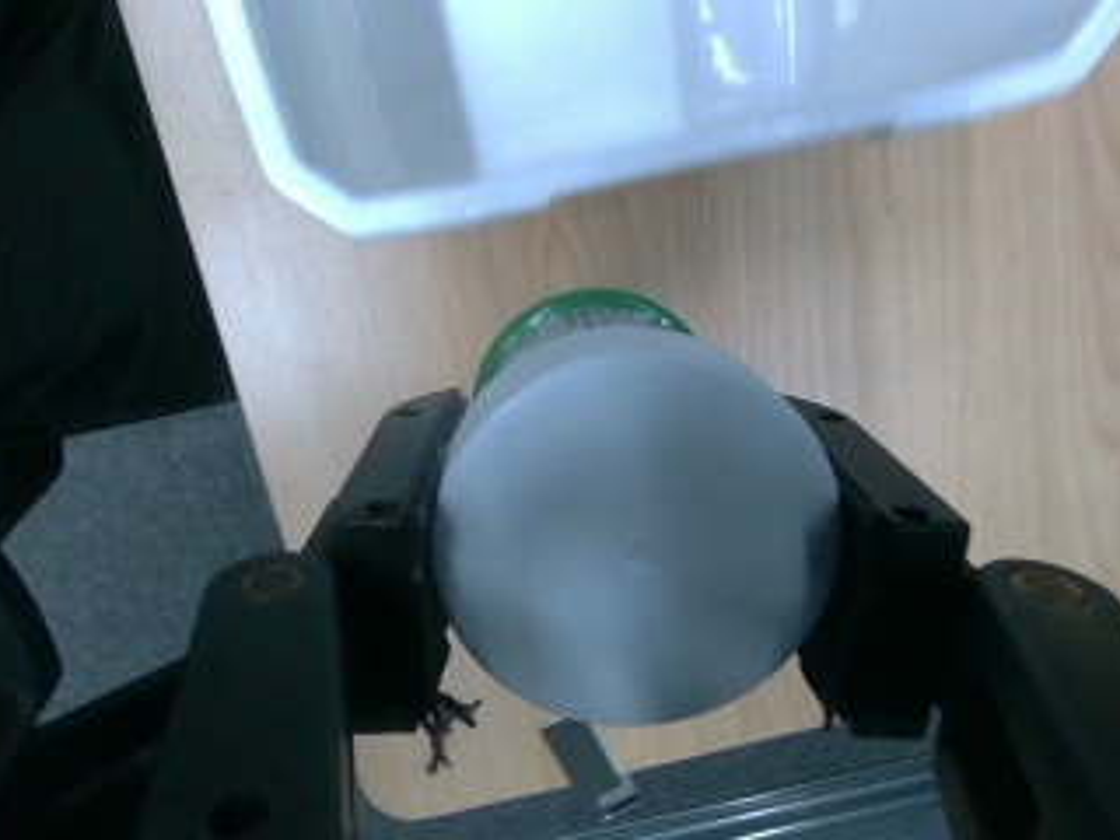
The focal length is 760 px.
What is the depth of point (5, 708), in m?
0.057
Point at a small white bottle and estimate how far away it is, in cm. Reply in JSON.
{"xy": [635, 526], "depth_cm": 7.8}
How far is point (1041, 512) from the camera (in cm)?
33.6
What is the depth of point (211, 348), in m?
0.328
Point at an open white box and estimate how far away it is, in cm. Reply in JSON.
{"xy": [530, 194], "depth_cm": 27.3}
